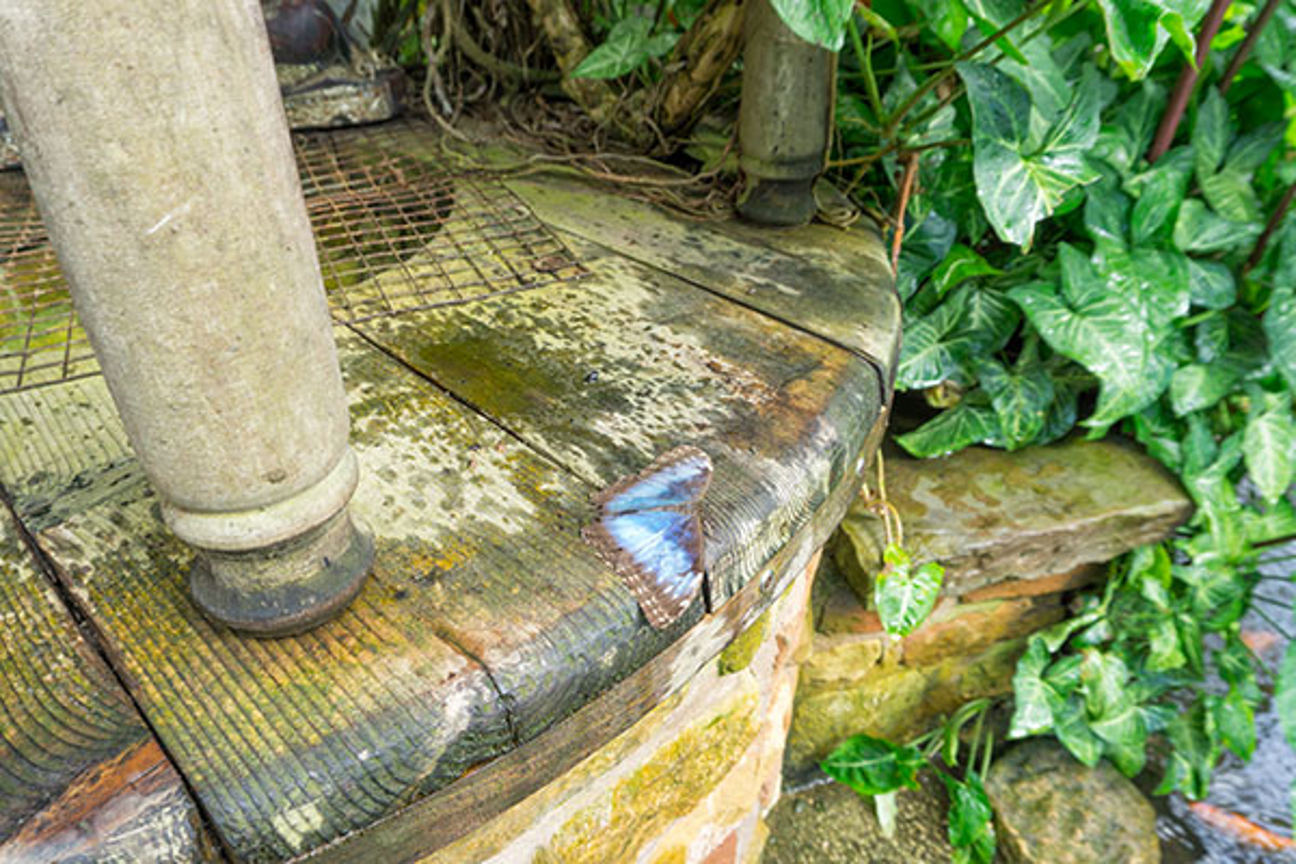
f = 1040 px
Let me know the depth of the stone block at (1016, 513). Answer in a sentence.
Answer:
I'd estimate 43.0 inches.
is the variegated ivy leaf at (1020, 154) over 7.9 inches wide
Return a boolean.
Answer:
false
Looking at this picture, how long is the stone block at (1016, 513)? Tell me briefly.
Answer:
Looks like 14.4 inches.
Estimate the camera's range to the variegated ivy leaf at (1020, 154). Tell me briefly.
Answer:
Maybe 32.9 inches.
What is the true 3D distance from the wire mesh grate at (415, 225) to the variegated ivy leaf at (1020, 154)? Tell me briefly.
Answer:
About 19.6 inches, straight-line.
